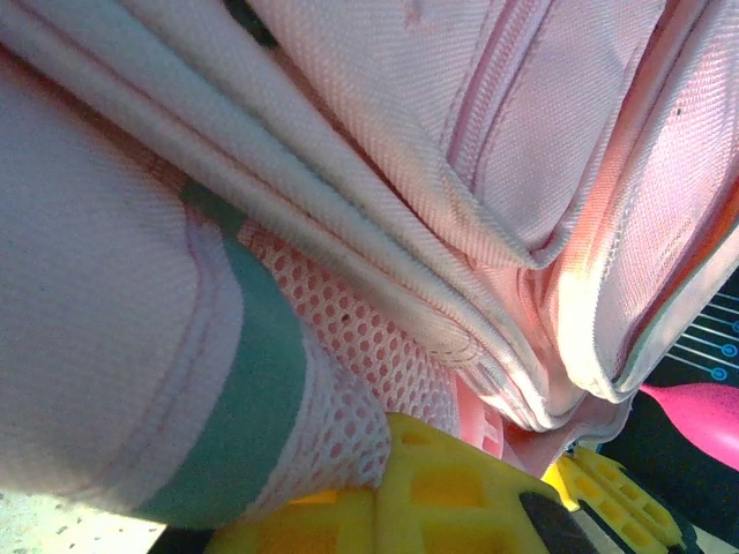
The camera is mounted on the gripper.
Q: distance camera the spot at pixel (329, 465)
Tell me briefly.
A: The camera is separated from the spot at pixel (329, 465) by 6.0 cm.
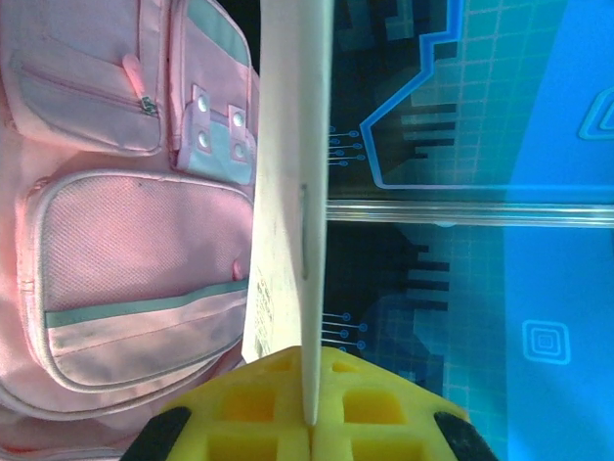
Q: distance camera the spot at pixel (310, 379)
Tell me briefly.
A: The camera is separated from the spot at pixel (310, 379) by 6.8 cm.
